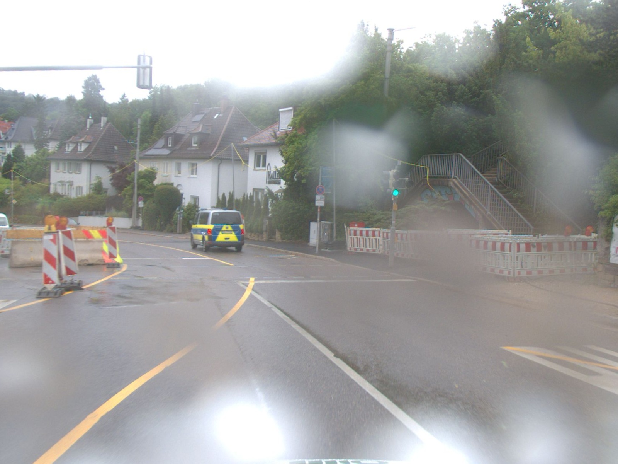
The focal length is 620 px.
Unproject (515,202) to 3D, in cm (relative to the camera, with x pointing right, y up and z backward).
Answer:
(819, 112, -2474)

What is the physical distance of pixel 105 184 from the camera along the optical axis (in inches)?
3091

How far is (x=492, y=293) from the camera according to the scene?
46.5 feet

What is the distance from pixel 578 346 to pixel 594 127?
73.1 feet

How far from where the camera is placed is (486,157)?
28961 millimetres

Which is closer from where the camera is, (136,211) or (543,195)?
(543,195)

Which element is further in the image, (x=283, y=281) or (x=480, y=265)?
(x=480, y=265)

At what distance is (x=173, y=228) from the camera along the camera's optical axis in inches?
2050

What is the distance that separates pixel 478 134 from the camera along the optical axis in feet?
96.1

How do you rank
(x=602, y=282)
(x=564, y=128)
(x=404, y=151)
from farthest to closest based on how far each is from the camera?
(x=404, y=151) → (x=564, y=128) → (x=602, y=282)

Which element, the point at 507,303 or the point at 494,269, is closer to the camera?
the point at 507,303

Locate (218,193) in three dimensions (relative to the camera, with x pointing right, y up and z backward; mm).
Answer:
(-7792, 3110, -53606)

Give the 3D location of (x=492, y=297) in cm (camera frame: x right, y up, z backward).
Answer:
(401, -135, -1363)

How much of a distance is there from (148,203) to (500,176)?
37947mm

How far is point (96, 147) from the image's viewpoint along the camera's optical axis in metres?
78.5

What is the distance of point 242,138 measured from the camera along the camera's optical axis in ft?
185

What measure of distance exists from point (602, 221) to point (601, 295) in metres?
3.13

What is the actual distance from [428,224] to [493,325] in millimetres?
16156

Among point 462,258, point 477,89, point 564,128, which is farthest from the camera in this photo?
point 477,89

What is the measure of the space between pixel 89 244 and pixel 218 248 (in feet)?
27.7

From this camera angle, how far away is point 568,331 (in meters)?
9.64

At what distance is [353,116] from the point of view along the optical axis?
32.2m

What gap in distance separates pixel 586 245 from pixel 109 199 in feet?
185
